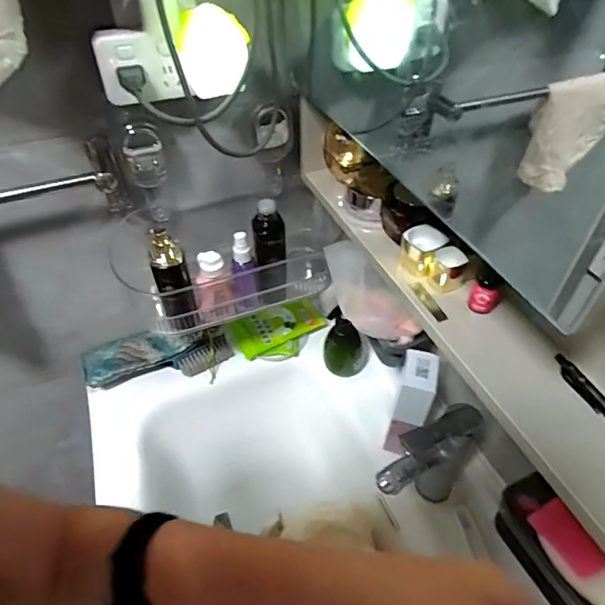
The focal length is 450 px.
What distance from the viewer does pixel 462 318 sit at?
450mm

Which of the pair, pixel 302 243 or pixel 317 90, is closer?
pixel 317 90

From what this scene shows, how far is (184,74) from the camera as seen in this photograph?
46.5cm

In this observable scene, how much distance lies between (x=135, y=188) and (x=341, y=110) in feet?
0.98

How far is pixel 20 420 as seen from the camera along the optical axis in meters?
0.78

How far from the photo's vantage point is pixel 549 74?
0.78 m

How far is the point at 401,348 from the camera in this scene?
0.59 metres

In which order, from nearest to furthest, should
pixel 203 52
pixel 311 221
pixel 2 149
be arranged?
pixel 203 52 < pixel 2 149 < pixel 311 221

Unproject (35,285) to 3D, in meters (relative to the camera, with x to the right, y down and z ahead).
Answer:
(-0.364, -0.022, 0.616)

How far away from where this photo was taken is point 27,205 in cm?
55.2

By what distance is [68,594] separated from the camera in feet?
0.95

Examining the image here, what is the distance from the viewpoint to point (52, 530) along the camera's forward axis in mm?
291

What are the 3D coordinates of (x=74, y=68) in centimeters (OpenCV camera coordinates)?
(-23.9, -24.5, 47.7)

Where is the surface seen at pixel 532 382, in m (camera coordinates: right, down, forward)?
(0.220, 0.077, 0.434)

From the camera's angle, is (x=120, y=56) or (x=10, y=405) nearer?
(x=120, y=56)

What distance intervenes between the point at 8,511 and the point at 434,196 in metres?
0.60

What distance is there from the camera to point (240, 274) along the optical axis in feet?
1.90

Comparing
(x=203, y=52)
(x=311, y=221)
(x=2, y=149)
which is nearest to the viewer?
(x=203, y=52)

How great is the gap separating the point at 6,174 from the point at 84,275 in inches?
6.16

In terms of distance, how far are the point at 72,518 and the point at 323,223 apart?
1.829ft

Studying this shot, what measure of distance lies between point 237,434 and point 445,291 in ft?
1.55

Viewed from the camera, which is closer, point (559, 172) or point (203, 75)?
point (203, 75)

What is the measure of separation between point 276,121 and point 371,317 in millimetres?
276
